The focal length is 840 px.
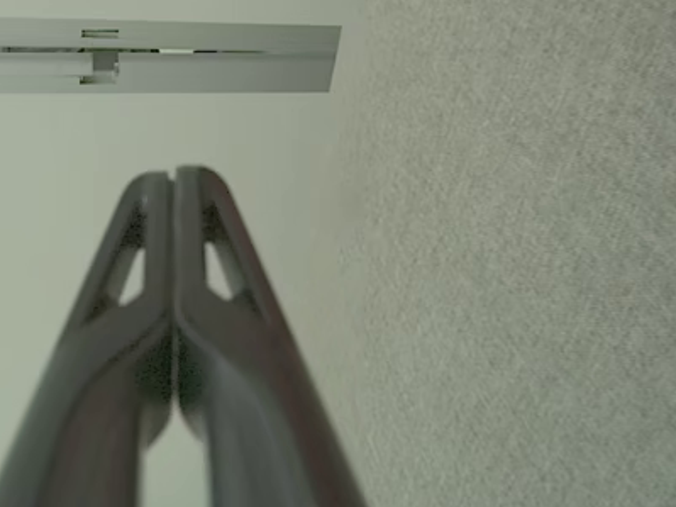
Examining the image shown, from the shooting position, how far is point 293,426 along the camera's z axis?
0.071 meters

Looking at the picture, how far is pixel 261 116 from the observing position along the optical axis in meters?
0.846

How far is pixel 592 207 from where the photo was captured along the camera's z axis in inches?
9.05

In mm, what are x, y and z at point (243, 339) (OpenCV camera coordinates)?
(-9, 8, 79)

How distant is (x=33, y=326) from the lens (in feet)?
3.128

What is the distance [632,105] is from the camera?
0.702 feet

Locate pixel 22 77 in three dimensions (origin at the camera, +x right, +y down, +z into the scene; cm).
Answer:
(-30.0, -16.7, 75.6)

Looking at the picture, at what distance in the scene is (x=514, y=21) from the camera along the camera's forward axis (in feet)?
0.851

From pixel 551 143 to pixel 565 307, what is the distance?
0.145 feet

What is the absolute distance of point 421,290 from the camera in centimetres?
32.9

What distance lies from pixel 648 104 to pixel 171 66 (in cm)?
63.9

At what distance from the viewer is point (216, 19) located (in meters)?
0.766

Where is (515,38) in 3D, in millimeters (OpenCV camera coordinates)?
(52, -64, 258)

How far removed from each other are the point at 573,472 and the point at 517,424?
0.086ft

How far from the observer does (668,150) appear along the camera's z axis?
20.4 cm
